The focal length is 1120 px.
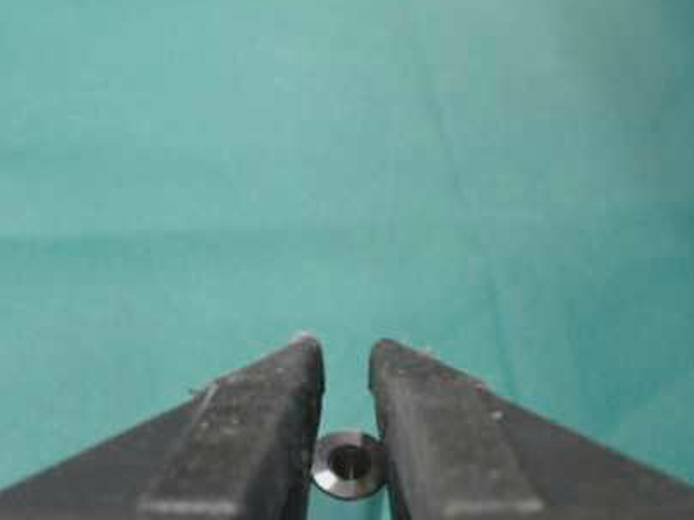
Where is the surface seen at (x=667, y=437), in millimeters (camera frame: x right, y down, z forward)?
(94, 52, 325)

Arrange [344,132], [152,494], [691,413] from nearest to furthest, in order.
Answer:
1. [152,494]
2. [691,413]
3. [344,132]

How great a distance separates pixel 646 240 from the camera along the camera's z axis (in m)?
0.381

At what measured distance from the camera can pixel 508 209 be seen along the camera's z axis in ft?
1.264

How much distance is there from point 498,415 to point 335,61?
33.7 centimetres

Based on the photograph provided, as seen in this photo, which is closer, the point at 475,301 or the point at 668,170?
the point at 475,301

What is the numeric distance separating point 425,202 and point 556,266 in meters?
0.050

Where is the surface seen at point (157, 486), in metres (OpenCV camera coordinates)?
(-0.015, 0.018, 0.087)

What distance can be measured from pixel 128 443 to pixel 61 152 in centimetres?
30.3

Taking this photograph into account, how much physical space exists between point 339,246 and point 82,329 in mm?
87

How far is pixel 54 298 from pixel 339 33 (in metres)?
0.167

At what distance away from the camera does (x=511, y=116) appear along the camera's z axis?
0.420 meters

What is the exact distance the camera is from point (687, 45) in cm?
45.9

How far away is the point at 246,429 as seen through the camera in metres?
0.104

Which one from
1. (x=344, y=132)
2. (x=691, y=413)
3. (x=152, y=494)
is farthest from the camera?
(x=344, y=132)

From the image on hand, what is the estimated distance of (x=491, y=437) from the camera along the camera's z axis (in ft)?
0.332

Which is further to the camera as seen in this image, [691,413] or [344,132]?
[344,132]

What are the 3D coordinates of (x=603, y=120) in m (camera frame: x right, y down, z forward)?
(0.096, -0.052, 0.423)

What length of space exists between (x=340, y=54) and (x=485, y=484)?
0.361m

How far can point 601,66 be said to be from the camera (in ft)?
1.461

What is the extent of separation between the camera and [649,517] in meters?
0.081

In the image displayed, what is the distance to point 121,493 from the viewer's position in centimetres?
8.5
